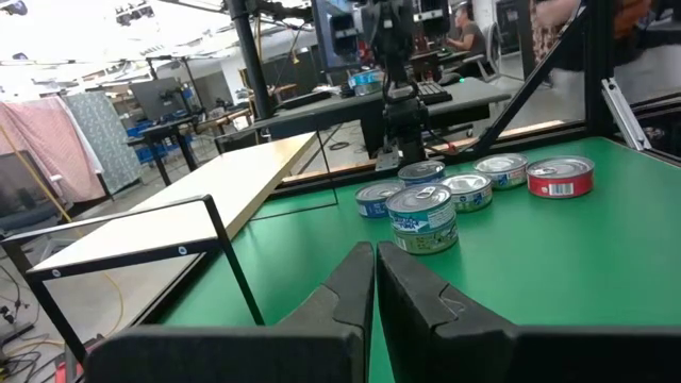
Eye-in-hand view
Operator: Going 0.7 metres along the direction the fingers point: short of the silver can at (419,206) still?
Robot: nope
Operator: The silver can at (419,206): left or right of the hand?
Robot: Right, judging by the image.
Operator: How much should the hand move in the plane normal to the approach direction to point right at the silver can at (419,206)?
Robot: It's 0.083 metres right and 0.104 metres down in the gripper's frame.
